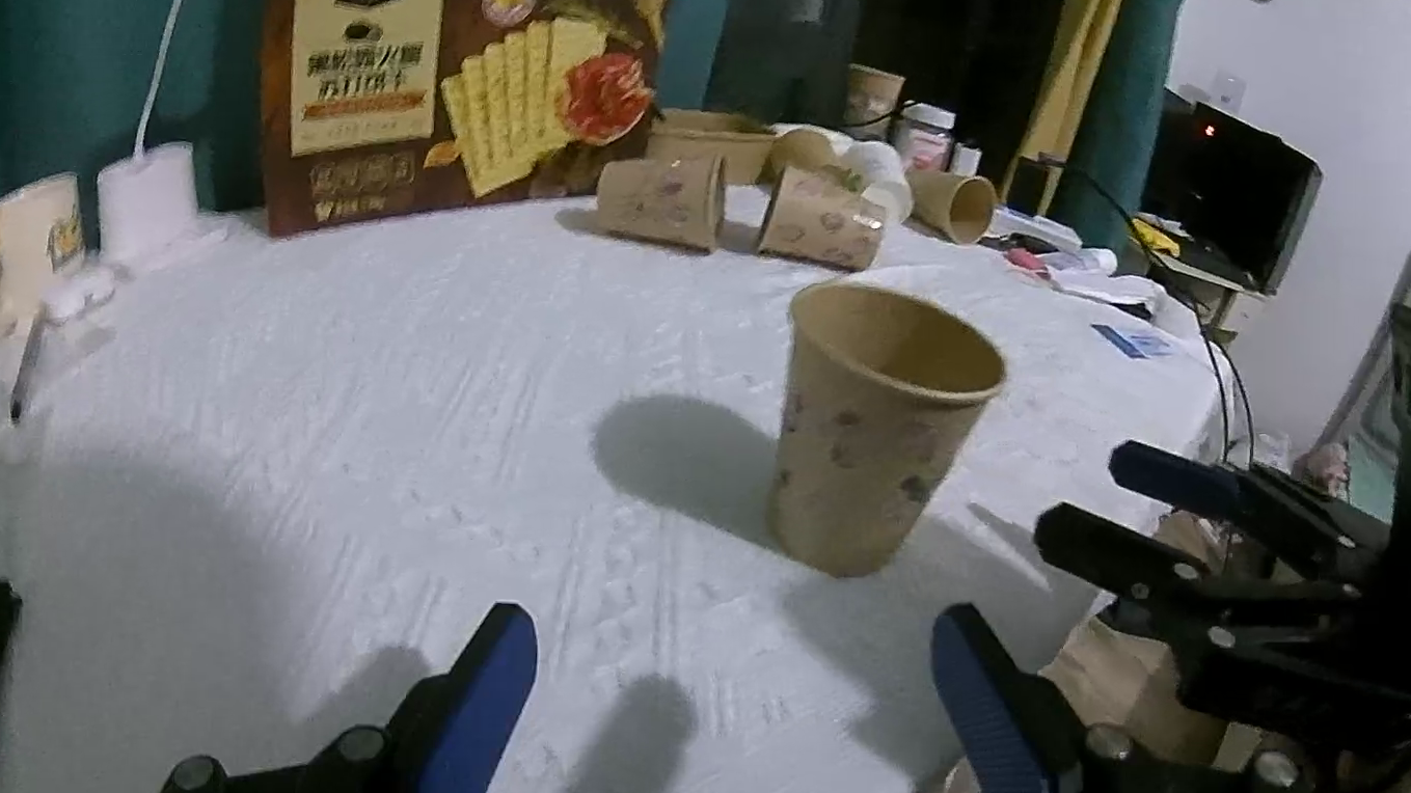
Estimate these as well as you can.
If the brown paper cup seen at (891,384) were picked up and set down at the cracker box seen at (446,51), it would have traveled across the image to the left.
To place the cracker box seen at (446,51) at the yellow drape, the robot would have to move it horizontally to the right in the image.
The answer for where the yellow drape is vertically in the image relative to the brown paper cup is up.
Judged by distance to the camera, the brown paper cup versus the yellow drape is closer.
